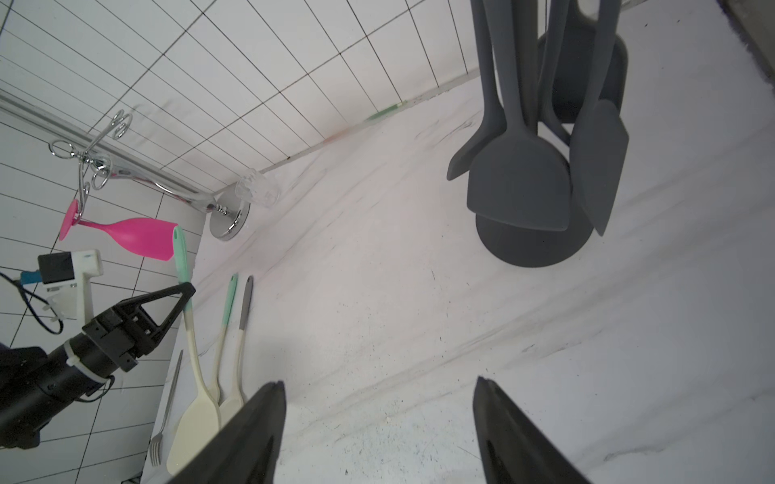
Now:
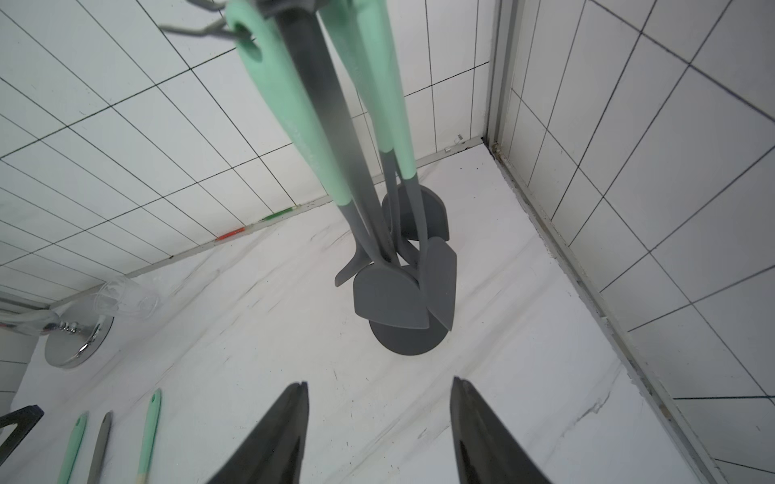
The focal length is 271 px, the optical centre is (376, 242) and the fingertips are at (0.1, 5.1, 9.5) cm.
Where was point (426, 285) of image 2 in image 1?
[578, 166]
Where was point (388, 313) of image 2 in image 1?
[512, 207]
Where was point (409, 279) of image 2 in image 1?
[554, 154]
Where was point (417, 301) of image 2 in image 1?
[560, 189]
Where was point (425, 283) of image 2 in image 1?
[578, 164]
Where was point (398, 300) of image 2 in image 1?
[531, 187]
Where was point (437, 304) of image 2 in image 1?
[586, 195]
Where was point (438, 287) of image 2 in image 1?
[592, 173]
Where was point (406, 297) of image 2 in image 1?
[543, 183]
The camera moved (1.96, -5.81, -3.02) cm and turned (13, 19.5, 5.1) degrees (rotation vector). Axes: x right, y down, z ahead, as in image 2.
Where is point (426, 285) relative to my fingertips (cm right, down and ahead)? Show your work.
In image 1: (578, 166)
Lens distortion: small, but non-square pixels can throw off triangulation
Estimated depth ≈ 29.3 cm
Right of the camera ≈ 5.3 cm
Down from the camera ≈ 4.4 cm
From the fingertips = (right, down, depth) − fingertips = (5.3, 4.4, 29.3) − (0.1, 5.1, 9.5) = (5.2, -0.7, 19.8) cm
Would the fingertips close on that exact spot? no
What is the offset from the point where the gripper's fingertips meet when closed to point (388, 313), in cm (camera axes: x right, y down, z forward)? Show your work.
In image 1: (512, 207)
Lens distortion: small, but non-square pixels can throw off triangulation
Estimated depth ≈ 32.4 cm
Right of the camera ≈ 1.4 cm
Down from the camera ≈ 7.9 cm
From the fingertips = (right, down, depth) − fingertips = (1.4, 7.9, 32.4) − (0.1, 5.1, 9.5) = (1.3, 2.8, 22.9) cm
Would the fingertips close on that exact spot? no
